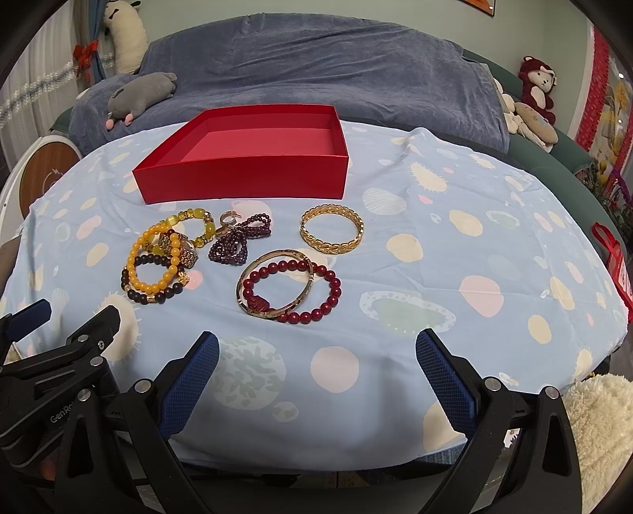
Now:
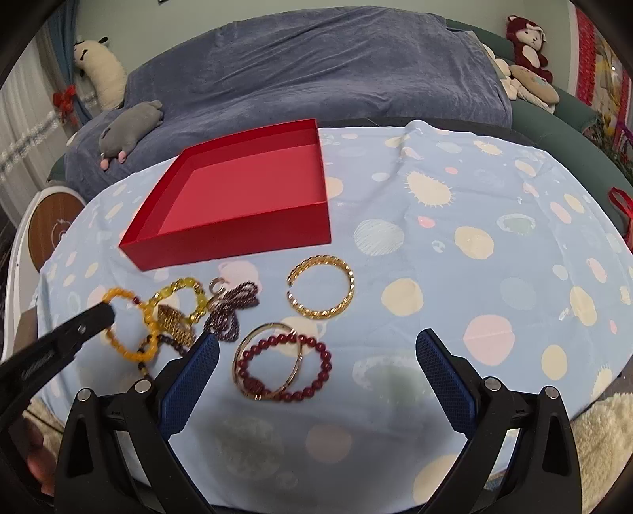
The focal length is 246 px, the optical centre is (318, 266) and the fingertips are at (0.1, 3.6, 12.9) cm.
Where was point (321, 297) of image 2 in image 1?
[331, 236]
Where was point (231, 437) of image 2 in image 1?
[226, 357]
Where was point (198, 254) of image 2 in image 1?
[210, 192]
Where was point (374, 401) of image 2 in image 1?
[382, 328]
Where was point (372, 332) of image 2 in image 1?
[379, 270]
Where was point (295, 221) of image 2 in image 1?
[316, 170]
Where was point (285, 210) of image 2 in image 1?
[309, 157]
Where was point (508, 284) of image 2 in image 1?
[495, 259]
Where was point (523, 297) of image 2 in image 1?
[508, 271]
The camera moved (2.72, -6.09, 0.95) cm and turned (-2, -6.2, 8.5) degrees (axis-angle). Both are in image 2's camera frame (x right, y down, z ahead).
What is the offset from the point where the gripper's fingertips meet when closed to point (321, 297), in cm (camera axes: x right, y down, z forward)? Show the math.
In image 1: (331, 236)
Lens distortion: small
Corrected for the turn = (331, 236) rotated by (2, 6.2, -8.5) degrees = (353, 223)
Parallax in y = 223 - 297 = -74 px
Pixels from centre = 223 - 266 = -43 px
Depth = (focal length * move down - pixels from centre * move ahead) / parallax = (246 * (-6.09) - (-43) * 0.95) / (-74) = (-1498.14 - (-40.85)) / (-74) = -1457.29 / (-74) = 19.7 cm
Right of the camera = (x - centre x) * depth / focal length = (321 - 318) * 19.7 / 246 = 0.2 cm
Down from the camera = (y - centre y) * depth / focal length = (297 - 266) * 19.7 / 246 = 2.5 cm
From the fingertips = (right, down, depth) - fingertips = (0.2, 2.5, 19.7) - (0.1, 3.6, 12.9) = (0.1, -1.1, 6.8) cm
Between the fingers? no
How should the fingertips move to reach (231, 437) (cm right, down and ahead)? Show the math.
In image 1: (226, 357)
Lens distortion: too large to triangulate
Depth by eye ≈ 13.4 cm
Right of the camera ≈ -6.1 cm
Down from the camera ≈ 12.0 cm
From the fingertips = (right, down, depth) - fingertips = (-6.1, 12.0, 13.4) - (0.1, 3.6, 12.9) = (-6.2, 8.4, 0.5) cm
Between the fingers? no
